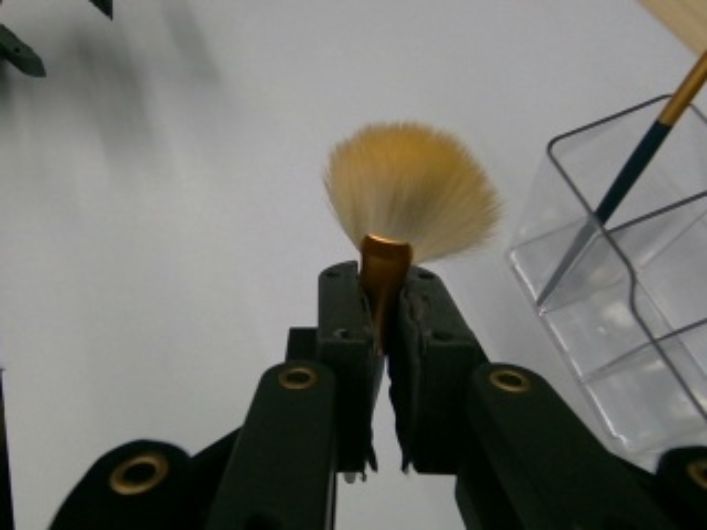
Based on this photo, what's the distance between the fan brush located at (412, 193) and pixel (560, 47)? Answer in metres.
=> 0.323 meters
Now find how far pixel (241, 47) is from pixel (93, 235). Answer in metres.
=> 0.191 meters
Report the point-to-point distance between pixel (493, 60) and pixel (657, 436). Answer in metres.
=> 0.264 meters
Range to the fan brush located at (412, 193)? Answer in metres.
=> 0.094 meters
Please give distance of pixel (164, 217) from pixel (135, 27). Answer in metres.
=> 0.204 meters
